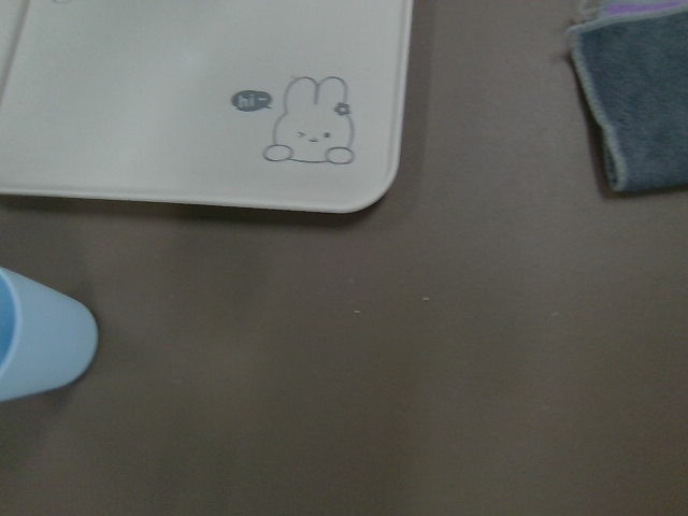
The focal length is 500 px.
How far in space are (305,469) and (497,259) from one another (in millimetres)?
166

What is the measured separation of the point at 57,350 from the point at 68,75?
0.208 meters

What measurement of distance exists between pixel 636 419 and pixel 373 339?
0.497 feet

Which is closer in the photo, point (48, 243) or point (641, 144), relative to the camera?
point (641, 144)

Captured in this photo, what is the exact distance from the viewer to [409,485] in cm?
27.7

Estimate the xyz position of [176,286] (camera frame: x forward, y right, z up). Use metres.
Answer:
(0.316, -0.107, -0.019)

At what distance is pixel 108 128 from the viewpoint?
34.6cm

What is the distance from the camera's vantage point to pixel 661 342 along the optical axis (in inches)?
11.06

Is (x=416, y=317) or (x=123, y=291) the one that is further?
(x=123, y=291)

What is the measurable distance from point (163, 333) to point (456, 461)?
190 mm

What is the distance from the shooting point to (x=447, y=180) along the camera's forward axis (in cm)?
31.4

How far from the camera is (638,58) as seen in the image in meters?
0.312

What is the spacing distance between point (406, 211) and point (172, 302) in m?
0.159

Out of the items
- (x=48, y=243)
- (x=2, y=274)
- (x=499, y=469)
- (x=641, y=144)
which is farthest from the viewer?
(x=48, y=243)

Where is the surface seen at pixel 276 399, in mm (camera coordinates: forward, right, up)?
(294, -41, -85)

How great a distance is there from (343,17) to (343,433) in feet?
0.906

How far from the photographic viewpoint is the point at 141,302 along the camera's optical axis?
31.6 centimetres

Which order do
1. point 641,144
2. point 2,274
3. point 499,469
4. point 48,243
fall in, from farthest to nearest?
point 48,243
point 641,144
point 499,469
point 2,274

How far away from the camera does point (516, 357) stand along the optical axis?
28.7cm

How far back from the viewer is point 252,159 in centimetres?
32.9

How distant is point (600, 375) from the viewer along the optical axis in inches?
11.04

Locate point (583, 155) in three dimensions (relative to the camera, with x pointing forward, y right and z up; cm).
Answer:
(30.9, 14.8, 6.3)

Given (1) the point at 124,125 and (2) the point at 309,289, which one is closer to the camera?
(2) the point at 309,289
